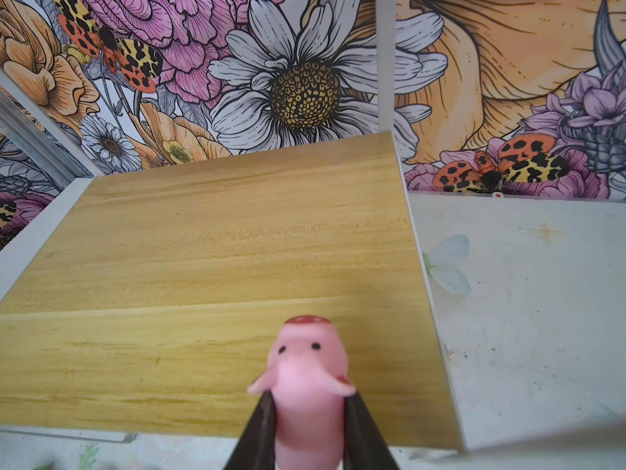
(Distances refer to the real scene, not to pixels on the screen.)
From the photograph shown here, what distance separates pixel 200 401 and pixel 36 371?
4.32 inches

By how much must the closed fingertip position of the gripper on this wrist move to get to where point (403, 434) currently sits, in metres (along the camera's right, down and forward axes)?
(0.037, 0.017, 0.007)

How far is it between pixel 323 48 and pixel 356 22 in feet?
0.140

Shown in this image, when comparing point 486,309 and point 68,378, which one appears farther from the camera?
point 486,309

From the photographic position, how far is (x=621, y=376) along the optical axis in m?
0.225

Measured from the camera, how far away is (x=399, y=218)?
0.162 m

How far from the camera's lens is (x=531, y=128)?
0.315m

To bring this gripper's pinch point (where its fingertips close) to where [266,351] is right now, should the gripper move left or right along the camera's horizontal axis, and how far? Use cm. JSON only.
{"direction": "left", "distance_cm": 2.1}

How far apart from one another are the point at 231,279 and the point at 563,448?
286mm

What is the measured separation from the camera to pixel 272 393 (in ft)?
0.272

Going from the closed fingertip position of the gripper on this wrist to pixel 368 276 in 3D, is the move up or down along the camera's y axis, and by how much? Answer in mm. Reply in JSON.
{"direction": "up", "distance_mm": 33}

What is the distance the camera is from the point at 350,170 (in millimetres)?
197

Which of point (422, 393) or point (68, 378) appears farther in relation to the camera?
point (68, 378)

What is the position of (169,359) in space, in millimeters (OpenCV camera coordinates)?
(-76, 62, 135)

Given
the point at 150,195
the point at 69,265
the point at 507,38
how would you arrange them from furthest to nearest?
the point at 507,38
the point at 150,195
the point at 69,265

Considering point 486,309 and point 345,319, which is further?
point 486,309

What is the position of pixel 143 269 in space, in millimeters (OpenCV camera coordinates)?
(-116, 22, 178)

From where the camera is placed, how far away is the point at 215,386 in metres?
0.122

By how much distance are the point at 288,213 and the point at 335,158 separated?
0.197 feet

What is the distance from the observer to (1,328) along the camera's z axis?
0.171m

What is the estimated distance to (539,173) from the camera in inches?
13.88

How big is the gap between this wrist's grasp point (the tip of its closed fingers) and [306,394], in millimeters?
18

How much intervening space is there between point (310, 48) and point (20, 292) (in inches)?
13.63

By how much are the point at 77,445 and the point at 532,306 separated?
1.650ft

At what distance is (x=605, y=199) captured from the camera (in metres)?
0.355

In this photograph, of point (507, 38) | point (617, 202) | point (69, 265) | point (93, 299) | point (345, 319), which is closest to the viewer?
point (345, 319)

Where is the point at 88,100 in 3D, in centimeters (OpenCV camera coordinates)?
(-40.1, -22.4, 47.6)
